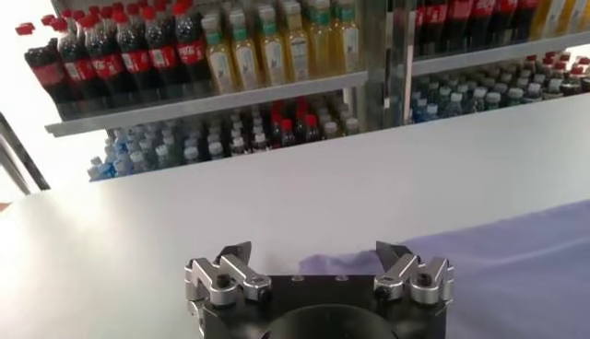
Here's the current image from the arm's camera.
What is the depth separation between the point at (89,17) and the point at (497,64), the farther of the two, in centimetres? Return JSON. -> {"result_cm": 40.7}
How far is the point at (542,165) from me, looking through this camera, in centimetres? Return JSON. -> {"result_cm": 28.7}
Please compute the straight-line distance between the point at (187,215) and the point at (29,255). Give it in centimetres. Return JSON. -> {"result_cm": 13.7}
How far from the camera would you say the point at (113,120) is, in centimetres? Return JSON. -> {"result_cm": 82.0}
